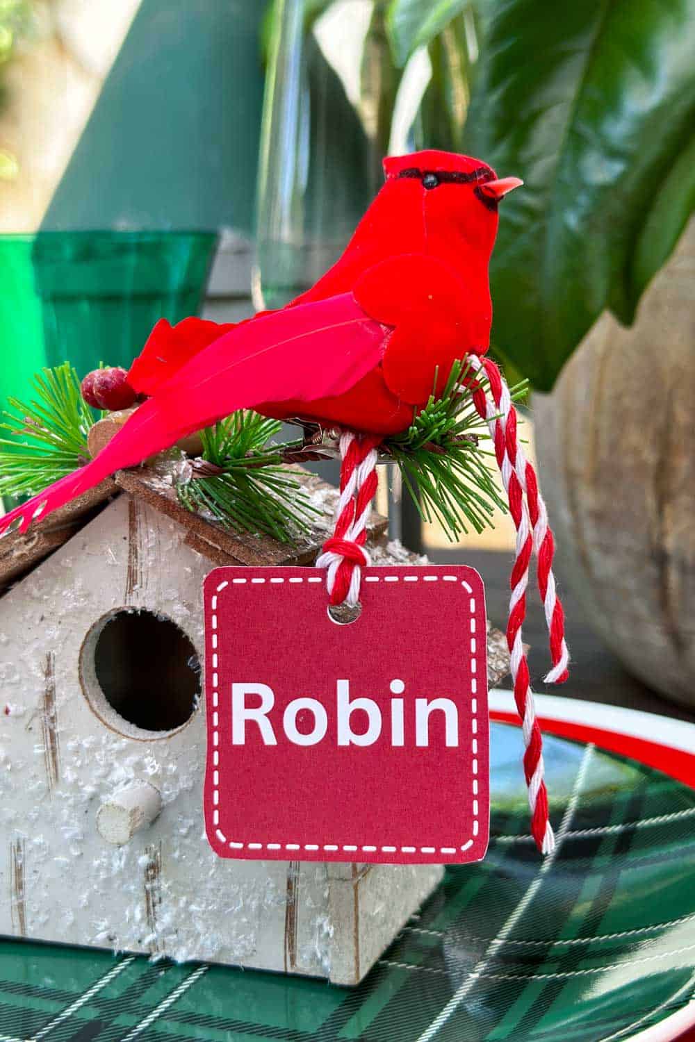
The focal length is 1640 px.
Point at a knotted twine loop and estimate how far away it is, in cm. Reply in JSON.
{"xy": [543, 551], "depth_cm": 29.2}
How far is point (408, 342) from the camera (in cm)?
28.4
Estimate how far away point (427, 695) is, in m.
0.284
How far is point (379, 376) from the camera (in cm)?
28.4
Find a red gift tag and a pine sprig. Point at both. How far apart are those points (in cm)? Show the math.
Red gift tag: pixel (346, 716), depth ~ 28.5 cm
Pine sprig: pixel (451, 458), depth ~ 30.2 cm
Offset across the image ~ 4.9 cm
Depth offset = 30.2 - 28.5 = 1.7 cm
Distance = sqrt(offset across the image**2 + depth offset**2) = sqrt(4.9**2 + 1.7**2) = 5.2 cm
